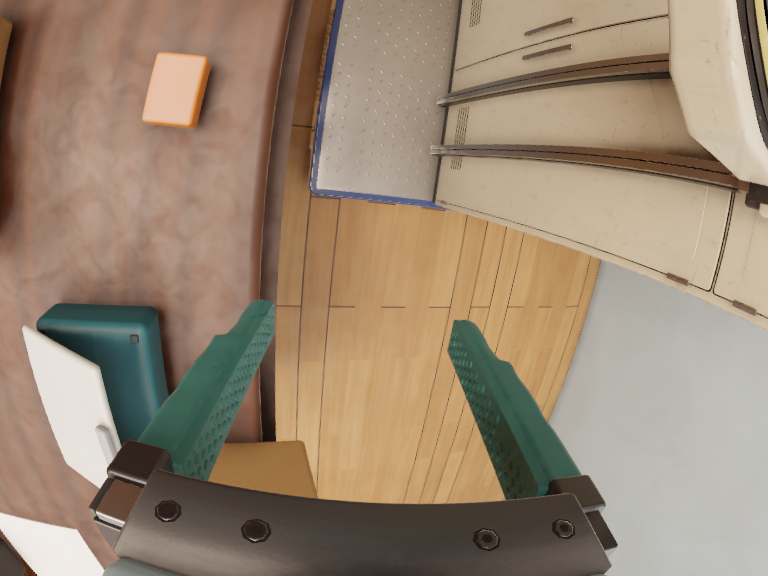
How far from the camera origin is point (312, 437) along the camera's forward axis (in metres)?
1.346

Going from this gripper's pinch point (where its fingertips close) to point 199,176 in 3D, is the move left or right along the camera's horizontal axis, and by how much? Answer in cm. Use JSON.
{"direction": "left", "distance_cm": 15.2}

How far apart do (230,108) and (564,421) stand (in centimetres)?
200.1

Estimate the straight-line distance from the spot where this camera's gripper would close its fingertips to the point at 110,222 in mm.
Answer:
271

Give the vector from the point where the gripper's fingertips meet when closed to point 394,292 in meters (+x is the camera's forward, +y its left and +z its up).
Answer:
(1.086, -0.045, 0.003)

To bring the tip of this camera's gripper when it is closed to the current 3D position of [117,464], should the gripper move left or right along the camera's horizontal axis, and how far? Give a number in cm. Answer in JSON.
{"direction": "left", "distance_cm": 4.6}

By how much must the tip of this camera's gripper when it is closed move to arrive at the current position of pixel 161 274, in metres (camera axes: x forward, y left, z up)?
(0.135, 0.196, 0.030)

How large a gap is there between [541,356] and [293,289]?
1.172m

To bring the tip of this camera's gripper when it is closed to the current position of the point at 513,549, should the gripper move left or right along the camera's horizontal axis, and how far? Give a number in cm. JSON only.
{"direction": "right", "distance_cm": 3.1}

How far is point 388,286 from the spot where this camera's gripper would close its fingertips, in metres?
1.072

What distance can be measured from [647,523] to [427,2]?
2.132m

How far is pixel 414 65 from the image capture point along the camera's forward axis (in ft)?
2.849

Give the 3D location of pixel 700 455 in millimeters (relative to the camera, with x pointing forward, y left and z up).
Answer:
(971, -1233, -652)

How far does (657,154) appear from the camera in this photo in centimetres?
35.1

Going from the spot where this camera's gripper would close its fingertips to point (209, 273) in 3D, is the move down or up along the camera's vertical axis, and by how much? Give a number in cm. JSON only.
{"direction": "up", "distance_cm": 3.1}

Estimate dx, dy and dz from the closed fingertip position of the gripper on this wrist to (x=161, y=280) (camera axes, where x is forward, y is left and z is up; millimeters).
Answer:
(137, 197, 25)

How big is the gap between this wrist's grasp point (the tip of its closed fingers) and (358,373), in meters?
1.186

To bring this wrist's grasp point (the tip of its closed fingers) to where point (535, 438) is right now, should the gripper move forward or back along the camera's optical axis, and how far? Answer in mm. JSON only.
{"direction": "back", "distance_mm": 77}

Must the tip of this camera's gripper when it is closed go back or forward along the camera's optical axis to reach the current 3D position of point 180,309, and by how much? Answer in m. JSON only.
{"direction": "forward", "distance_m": 0.151}

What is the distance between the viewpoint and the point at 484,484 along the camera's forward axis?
1841mm
